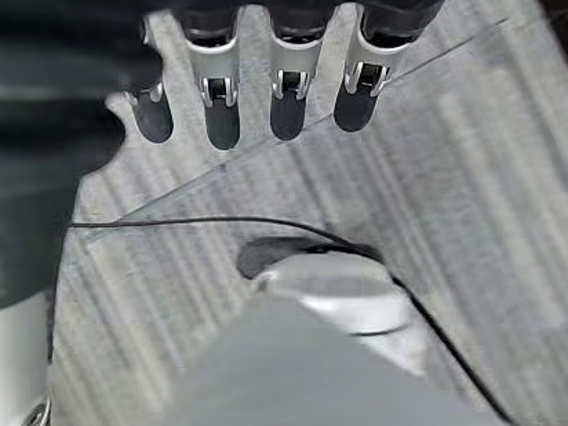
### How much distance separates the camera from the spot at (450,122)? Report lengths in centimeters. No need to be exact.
58 cm.

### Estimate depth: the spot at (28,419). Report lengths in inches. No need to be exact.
3 in.

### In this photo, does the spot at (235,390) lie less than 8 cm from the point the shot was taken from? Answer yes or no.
No.

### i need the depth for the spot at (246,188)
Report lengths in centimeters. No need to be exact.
59 cm.

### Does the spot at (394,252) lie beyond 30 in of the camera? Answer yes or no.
No.

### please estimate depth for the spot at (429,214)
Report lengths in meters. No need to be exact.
0.58 m.

